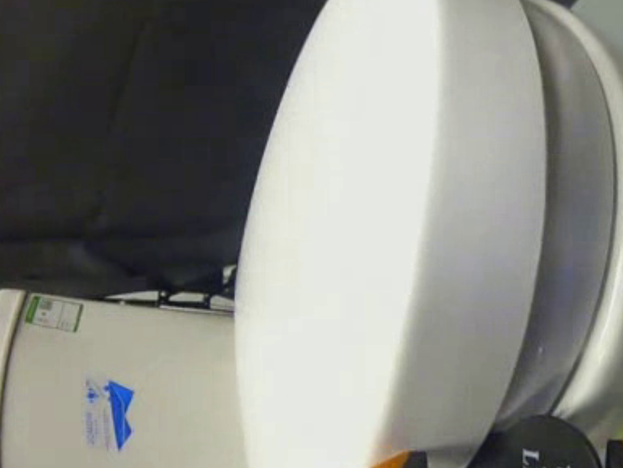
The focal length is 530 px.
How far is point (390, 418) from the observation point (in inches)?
5.19

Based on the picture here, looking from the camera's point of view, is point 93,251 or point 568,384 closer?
point 568,384

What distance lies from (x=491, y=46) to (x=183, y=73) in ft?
2.969

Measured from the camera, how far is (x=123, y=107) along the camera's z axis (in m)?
0.979

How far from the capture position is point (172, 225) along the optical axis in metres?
1.287

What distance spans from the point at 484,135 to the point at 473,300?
0.047 m

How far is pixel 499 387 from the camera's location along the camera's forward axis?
127 millimetres

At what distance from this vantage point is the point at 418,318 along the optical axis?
122mm

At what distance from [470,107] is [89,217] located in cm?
123.9

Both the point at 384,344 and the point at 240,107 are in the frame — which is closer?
the point at 384,344

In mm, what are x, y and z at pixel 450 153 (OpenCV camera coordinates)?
(33, -23, 123)

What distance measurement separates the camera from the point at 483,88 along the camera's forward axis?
0.127 m

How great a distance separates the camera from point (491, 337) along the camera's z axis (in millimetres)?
123

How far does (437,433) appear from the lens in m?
0.134

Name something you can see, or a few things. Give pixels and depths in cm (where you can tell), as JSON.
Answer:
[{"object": "white cistern", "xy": [107, 423], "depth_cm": 47.0}, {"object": "toilet lid", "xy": [390, 211]}]

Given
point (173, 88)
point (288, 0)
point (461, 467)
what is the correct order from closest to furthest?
point (461, 467) < point (288, 0) < point (173, 88)

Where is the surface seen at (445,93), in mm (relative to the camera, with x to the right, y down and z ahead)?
(32, -41, 127)

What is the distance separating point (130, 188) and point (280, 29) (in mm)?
527
